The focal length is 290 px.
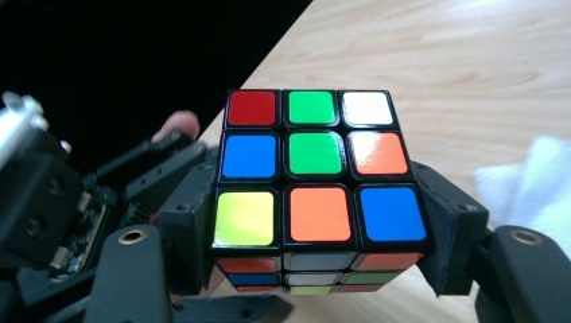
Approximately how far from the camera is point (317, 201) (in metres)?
0.079

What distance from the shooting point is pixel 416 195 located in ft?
0.271

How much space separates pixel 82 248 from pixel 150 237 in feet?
0.312

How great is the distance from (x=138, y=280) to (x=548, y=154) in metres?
0.230

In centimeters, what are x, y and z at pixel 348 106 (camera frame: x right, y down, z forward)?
(2.2, -1.8, 9.9)

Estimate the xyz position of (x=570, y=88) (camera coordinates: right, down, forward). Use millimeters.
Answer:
(192, -49, 196)

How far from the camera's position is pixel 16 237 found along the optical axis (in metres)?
0.114

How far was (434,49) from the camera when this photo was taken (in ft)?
0.972

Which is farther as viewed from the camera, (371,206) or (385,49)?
(385,49)

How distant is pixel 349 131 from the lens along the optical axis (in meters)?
0.094

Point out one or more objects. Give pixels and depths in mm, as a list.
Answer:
- puzzle cube [317, 182]: 83 mm

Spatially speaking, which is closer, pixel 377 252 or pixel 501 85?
pixel 377 252

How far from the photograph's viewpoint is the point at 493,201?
182 mm

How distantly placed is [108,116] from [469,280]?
0.914m

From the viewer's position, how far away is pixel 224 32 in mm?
963

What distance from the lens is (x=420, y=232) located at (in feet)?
0.252

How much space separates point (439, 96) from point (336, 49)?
0.651 ft

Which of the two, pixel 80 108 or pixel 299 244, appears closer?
pixel 299 244
